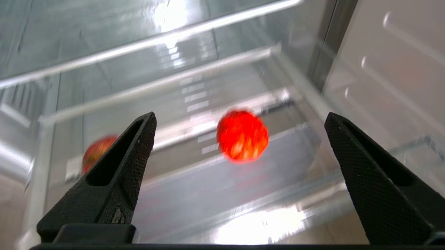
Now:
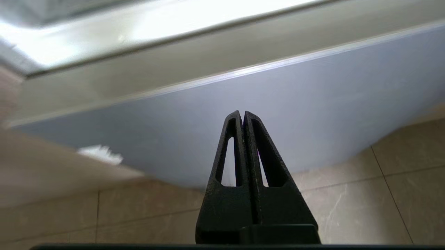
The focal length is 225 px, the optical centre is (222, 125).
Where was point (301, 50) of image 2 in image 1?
[202, 158]
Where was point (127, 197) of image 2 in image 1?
out of view
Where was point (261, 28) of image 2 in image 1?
[182, 147]
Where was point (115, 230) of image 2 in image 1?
out of view
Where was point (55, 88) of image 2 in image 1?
[63, 193]
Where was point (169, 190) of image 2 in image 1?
out of view
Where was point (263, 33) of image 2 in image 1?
[183, 150]
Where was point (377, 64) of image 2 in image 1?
hidden
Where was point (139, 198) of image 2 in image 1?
out of view
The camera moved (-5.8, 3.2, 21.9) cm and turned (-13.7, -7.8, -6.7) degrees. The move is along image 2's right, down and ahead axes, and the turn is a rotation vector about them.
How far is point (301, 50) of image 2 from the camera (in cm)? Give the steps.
Match in image 1: (202, 158)
Lens distortion: small
Without the rotation = (202, 158) rotated by (13.7, 7.8, 6.7) degrees = (232, 103)
Disparity in x = 232 − 301 = -69 px
Pixels from centre = 232 − 222 = 10 px
Depth = (focal length × move right − pixels from centre × move ahead) ÷ disparity = (225 × (-5.8) − 10 × 21.9) ÷ (-69) = (-1305 − 219) ÷ (-69) = -1524 ÷ (-69) = 22.1 cm
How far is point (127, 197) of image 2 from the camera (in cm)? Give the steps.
Match in image 1: out of view, so can't triangulate
Depth by eye ≈ 100.9 cm
